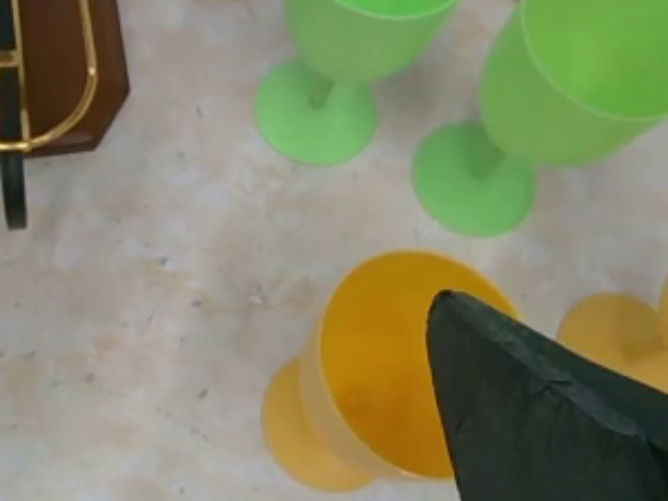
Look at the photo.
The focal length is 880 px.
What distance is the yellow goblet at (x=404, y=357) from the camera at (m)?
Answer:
roughly 0.348 m
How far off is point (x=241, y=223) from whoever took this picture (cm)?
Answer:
roughly 50.4 cm
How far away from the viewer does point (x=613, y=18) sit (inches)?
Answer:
roughly 16.6 in
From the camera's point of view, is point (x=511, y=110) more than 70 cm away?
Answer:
nope
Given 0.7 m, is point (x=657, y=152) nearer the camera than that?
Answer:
yep
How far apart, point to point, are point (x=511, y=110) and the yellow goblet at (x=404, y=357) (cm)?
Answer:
roughly 13.3 cm
